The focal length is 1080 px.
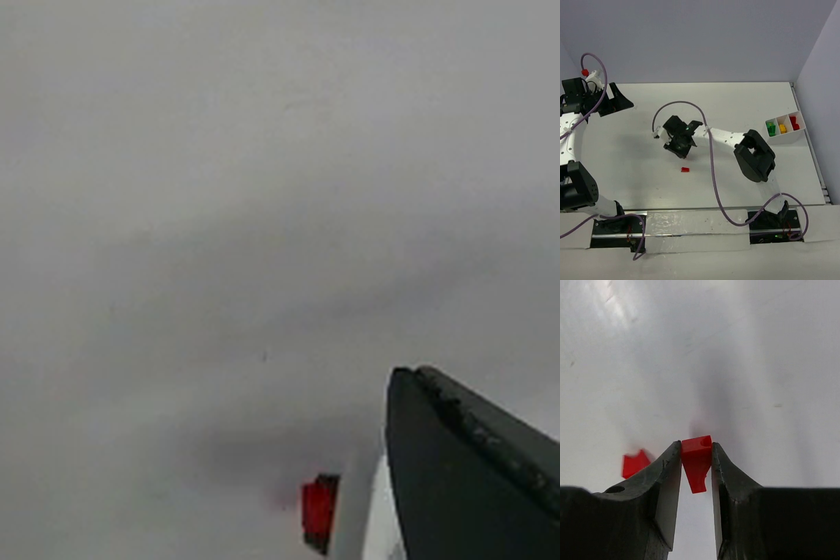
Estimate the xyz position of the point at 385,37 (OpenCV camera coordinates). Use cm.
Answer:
(4.8, -11.4, 51.4)

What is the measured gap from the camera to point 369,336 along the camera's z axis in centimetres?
50.5

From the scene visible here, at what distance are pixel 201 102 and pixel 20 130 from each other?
8.6 cm

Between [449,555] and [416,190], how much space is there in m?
0.409

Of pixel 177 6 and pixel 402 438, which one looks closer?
pixel 402 438

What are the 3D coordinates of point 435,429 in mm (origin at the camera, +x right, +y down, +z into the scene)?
(18, 18, 133)

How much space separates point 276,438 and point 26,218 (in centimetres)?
15.0

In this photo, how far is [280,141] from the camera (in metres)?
0.473

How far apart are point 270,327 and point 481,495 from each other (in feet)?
1.157

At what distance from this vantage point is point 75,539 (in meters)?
0.405

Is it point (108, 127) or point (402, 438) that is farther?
point (108, 127)

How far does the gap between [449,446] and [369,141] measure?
1.274 ft

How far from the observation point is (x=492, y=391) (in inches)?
22.08

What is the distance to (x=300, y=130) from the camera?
1.575ft

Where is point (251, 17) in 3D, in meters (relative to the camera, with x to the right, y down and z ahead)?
(-0.013, -0.113, 0.462)

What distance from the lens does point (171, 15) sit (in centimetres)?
43.5

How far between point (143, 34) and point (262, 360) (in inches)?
5.75

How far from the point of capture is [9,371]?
0.387 metres

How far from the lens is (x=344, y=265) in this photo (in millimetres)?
495

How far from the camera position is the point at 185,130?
439mm
